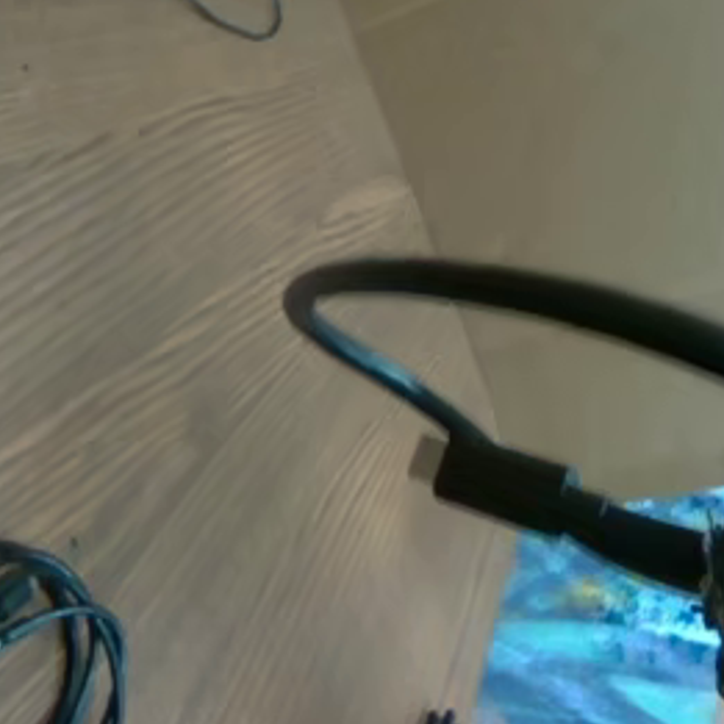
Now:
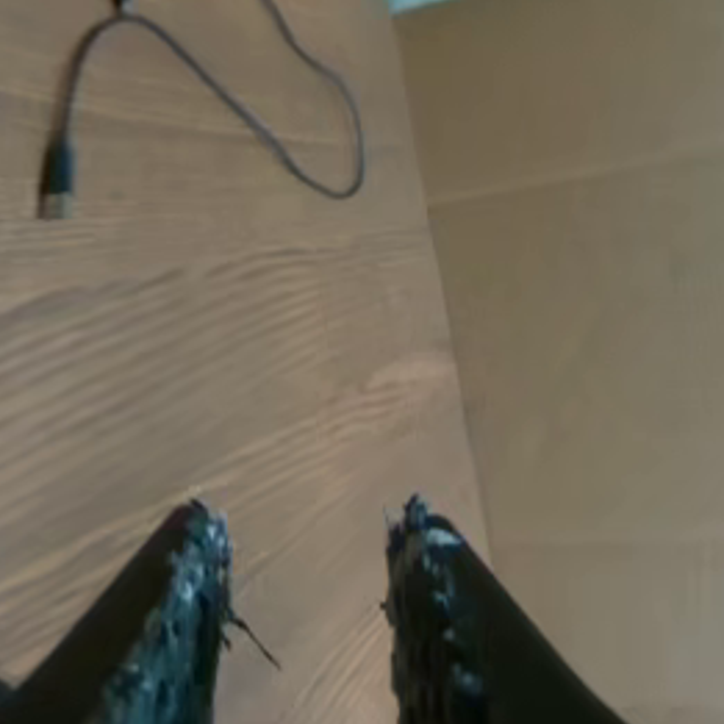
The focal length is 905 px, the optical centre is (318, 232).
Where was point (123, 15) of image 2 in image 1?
out of view
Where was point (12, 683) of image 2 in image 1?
[28, 543]
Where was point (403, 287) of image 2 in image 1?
[343, 119]
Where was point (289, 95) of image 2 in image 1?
out of view
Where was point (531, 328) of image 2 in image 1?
[477, 137]
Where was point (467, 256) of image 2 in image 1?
[402, 78]
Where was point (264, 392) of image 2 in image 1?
[222, 240]
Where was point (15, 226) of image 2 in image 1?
out of view
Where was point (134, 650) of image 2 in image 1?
on the gripper
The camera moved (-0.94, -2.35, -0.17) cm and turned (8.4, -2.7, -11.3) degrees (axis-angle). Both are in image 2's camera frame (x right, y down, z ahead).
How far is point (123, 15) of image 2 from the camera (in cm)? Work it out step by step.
Same point in image 1: out of view, so can't triangulate
Estimated depth ≈ 53.8 cm
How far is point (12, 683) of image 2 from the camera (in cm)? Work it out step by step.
Same point in image 1: (28, 543)
Lens distortion: small
Corrected for the turn = (28, 543) rotated by (-8.4, 2.7, 11.3) degrees = (-12, 630)
Disparity in y = 630 - 683 = -53 px
Pixels from centre = 630 - 232 = 398 px
Depth = (focal length * move down - pixels from centre * move ahead) / disparity = (905 * (-2.35) - 398 * (-0.17)) / (-53) = (-2126.75 - (-67.66)) / (-53) = -2059.09 / (-53) = 38.9 cm
